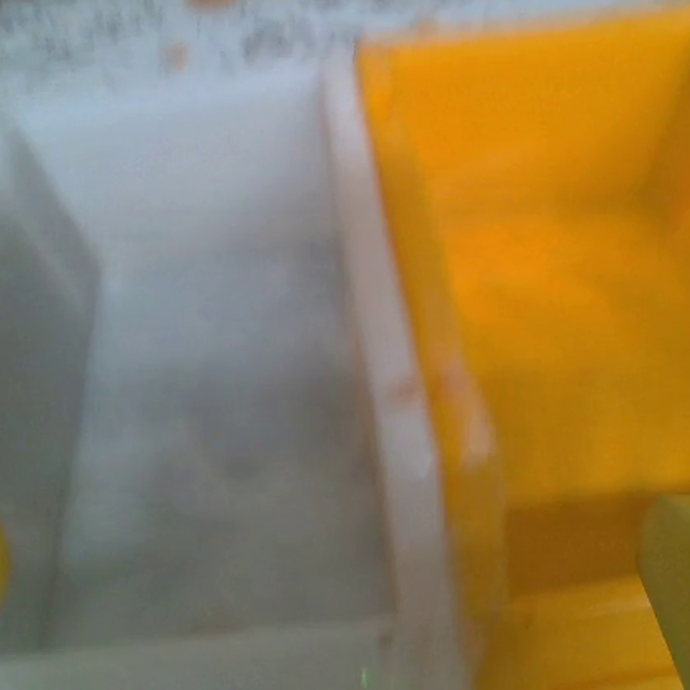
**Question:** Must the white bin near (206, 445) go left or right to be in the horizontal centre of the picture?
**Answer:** right

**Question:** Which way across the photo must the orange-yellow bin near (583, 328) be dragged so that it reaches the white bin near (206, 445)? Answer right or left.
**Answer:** left

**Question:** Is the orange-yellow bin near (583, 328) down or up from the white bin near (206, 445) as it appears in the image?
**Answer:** up

